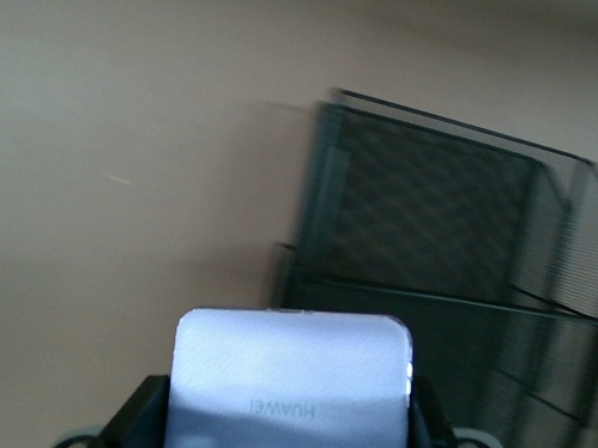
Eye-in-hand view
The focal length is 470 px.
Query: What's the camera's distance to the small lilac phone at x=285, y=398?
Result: Roughly 15 centimetres
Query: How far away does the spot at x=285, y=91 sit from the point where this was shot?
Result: Roughly 42 centimetres
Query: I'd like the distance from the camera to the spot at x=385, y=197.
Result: Roughly 45 centimetres
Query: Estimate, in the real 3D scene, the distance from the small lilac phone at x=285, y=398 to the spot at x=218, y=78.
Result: Roughly 33 centimetres
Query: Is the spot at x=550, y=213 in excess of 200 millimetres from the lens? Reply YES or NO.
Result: YES
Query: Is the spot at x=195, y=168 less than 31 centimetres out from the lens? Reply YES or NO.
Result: NO
